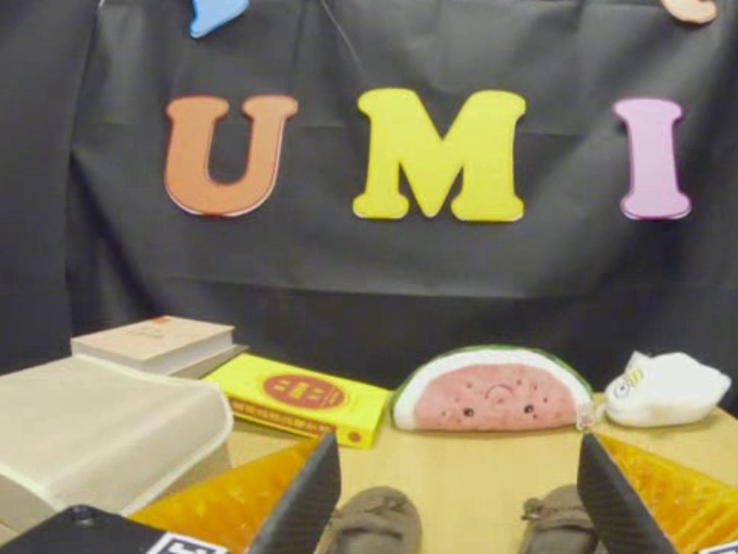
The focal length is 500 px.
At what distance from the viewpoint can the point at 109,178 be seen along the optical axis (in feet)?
3.688

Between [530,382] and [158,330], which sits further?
[158,330]

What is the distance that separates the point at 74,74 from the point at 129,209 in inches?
18.90

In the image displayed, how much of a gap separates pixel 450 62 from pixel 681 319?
32.95 inches

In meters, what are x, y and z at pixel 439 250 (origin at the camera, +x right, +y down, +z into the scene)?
(0.146, -0.062, 1.024)

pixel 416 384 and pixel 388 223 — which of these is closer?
pixel 416 384

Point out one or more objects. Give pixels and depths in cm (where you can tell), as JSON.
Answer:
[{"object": "yellow flat box", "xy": [299, 395], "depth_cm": 71.6}, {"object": "watermelon-slice plush", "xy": [488, 390], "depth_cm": 68.7}, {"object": "storage box", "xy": [74, 441]}, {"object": "book", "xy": [160, 341], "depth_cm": 76.8}]

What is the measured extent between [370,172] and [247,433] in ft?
2.161

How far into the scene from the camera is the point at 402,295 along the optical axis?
1031 millimetres

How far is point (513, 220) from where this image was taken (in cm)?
98.8

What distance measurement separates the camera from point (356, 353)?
41.59 inches

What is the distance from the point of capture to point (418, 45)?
995mm

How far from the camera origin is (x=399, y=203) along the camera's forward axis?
1.034 m

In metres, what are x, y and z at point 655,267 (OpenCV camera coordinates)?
(0.605, -0.009, 0.931)

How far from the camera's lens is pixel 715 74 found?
822 millimetres

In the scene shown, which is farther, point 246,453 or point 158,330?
point 158,330

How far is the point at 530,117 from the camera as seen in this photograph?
963mm

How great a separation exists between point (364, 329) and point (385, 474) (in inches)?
19.72
